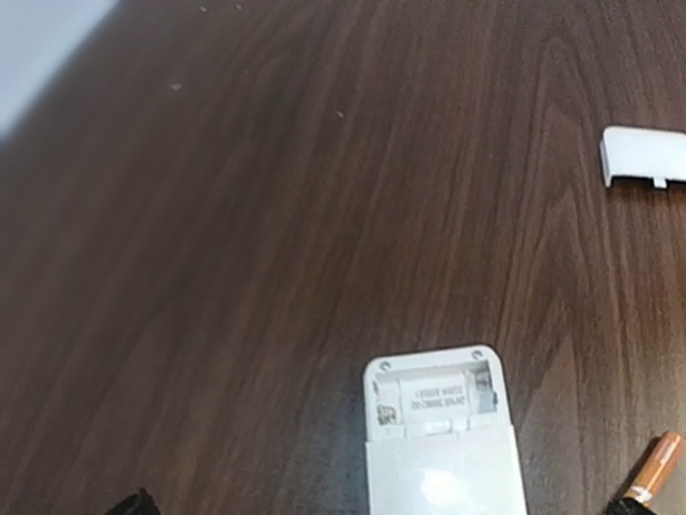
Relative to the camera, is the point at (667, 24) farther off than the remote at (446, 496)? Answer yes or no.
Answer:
Yes.
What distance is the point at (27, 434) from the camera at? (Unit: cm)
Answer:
Approximately 23.2cm.
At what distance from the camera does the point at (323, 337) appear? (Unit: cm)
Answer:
Approximately 23.4cm.
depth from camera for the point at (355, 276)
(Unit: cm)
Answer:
Approximately 24.8cm.
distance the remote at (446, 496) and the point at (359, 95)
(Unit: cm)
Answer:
Approximately 23.7cm.
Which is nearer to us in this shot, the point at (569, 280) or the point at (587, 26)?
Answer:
The point at (569, 280).
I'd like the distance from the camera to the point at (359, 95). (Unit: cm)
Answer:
Approximately 32.0cm.
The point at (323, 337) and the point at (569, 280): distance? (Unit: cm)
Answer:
Approximately 11.3cm.
